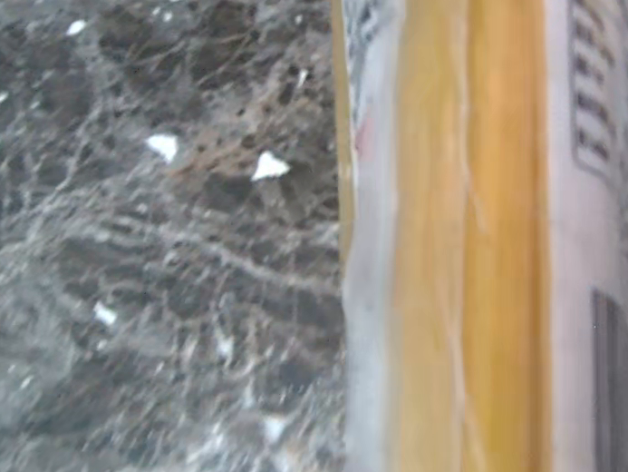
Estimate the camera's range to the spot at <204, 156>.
16.3 cm from the camera.
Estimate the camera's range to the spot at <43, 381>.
16.6 cm from the camera.
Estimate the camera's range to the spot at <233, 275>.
15.3 cm from the camera.
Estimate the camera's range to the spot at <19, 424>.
16.6 cm from the camera.
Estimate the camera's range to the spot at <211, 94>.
16.5 cm from the camera.
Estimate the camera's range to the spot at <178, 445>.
14.9 cm from the camera.
